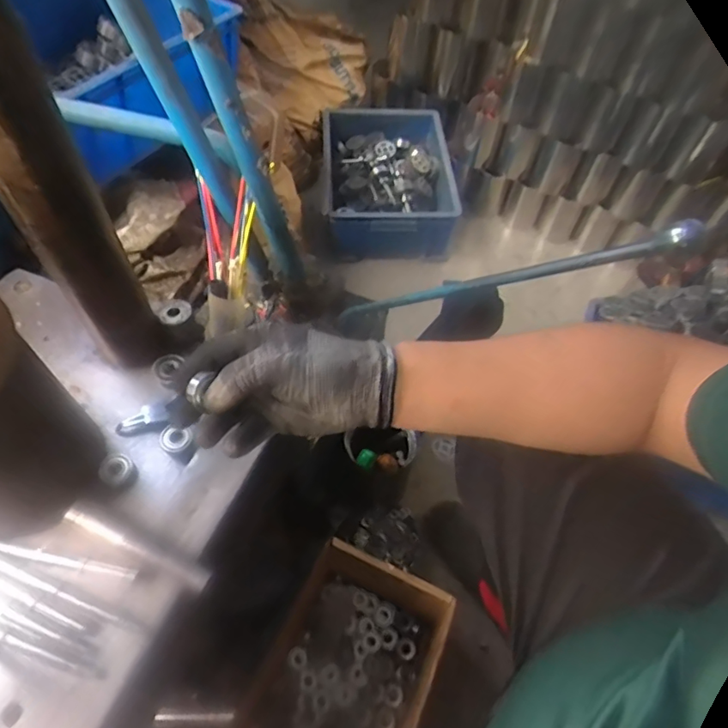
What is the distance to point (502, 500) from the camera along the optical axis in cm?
50.4

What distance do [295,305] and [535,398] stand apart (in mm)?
386

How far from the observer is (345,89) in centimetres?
127.8

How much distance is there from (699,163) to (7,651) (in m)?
1.54

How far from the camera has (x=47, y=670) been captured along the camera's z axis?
15.85 inches

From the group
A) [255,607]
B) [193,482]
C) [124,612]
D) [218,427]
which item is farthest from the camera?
[255,607]

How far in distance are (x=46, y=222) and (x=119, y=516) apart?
24.2cm

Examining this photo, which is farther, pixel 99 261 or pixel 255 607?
pixel 255 607

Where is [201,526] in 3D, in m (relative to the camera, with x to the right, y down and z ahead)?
(-0.143, 0.143, 0.465)

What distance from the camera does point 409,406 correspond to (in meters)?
0.41

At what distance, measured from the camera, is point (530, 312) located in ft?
3.79

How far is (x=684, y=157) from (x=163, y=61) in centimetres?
119.7

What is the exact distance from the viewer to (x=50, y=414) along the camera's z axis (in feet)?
1.46

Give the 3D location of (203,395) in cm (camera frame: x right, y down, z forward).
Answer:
(-11.8, 2.3, 38.9)

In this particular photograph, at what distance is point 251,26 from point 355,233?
0.56 m

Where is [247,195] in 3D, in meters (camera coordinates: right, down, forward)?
(-0.125, -0.182, 0.569)

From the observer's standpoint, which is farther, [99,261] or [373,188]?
[373,188]

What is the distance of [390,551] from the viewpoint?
845 millimetres

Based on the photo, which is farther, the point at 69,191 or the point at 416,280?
the point at 416,280

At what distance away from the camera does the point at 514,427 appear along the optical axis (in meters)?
0.41

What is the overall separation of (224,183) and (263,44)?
2.827ft

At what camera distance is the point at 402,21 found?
1.18 metres

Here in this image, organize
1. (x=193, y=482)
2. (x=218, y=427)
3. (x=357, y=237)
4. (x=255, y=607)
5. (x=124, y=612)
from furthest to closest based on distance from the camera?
(x=357, y=237) > (x=255, y=607) > (x=193, y=482) > (x=124, y=612) > (x=218, y=427)
